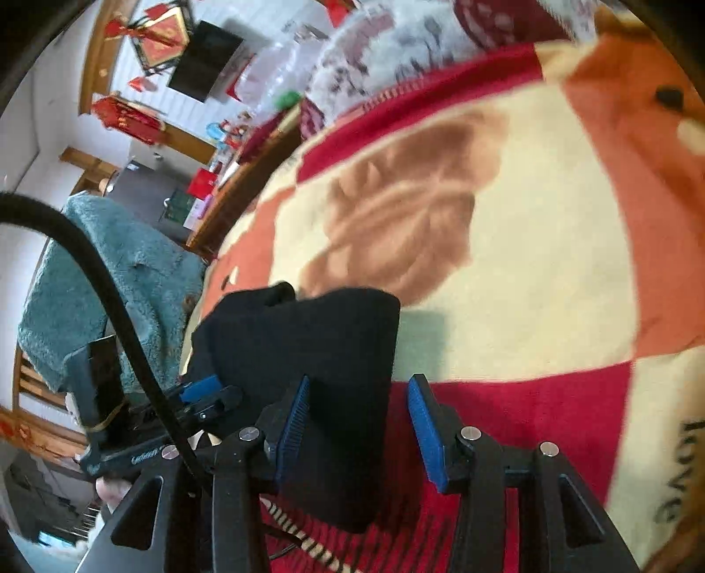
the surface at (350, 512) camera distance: 11 centimetres.
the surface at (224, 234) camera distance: 123 centimetres.
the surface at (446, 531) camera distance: 9 centimetres.
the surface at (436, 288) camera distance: 15 centimetres.
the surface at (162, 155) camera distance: 204 centimetres.
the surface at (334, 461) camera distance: 12 centimetres.
